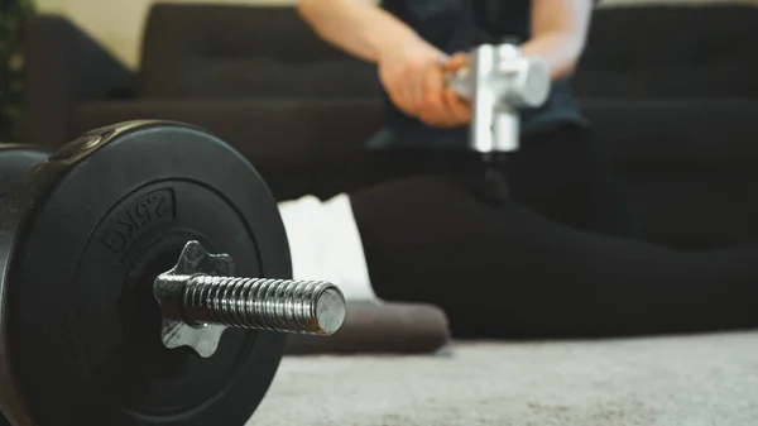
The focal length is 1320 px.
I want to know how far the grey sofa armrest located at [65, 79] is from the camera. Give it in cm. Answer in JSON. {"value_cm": 274.8}
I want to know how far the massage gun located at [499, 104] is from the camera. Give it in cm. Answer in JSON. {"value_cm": 178.4}
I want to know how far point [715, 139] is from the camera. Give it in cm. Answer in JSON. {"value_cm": 271.0}
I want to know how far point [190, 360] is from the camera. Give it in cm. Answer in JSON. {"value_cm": 120.9}
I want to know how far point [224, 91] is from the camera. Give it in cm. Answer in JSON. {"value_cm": 311.9}
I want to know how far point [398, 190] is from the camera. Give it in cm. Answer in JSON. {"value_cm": 181.5}
